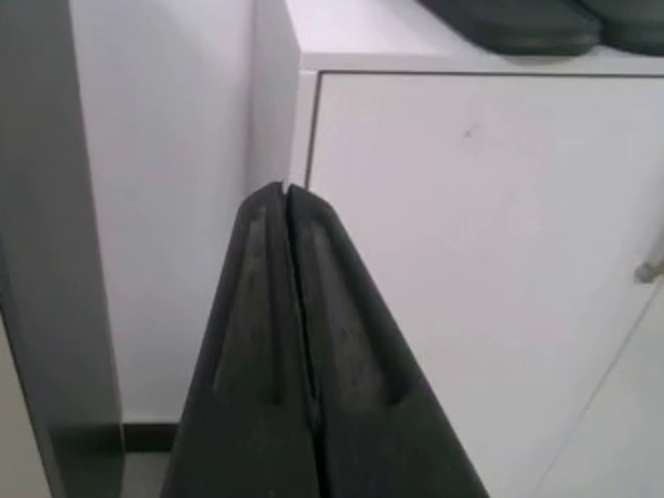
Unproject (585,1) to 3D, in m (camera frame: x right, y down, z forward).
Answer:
(0.131, -0.131, 0.366)

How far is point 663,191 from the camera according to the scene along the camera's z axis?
1.325 feet

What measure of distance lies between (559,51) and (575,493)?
412mm

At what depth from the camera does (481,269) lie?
417 mm

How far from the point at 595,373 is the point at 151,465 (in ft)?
1.791

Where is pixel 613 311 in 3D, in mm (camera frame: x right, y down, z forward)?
(179, 40, 459)

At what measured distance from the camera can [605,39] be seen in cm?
35.4

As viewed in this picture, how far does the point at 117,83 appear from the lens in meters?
0.582

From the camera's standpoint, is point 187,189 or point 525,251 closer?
point 525,251

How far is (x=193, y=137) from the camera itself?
62.8 centimetres

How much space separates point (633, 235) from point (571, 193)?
5.7cm

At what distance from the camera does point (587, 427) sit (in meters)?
0.538

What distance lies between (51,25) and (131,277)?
31.7 centimetres

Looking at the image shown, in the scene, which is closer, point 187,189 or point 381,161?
point 381,161

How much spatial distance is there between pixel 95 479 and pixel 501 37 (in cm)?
53.3

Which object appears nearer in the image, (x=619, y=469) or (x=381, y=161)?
(x=381, y=161)

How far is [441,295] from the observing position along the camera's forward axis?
42.5 centimetres

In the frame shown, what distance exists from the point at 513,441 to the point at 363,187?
274mm

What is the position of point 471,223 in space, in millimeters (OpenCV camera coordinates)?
(78, -15, 394)

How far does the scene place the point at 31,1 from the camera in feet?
1.372

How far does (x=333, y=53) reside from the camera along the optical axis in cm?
31.9
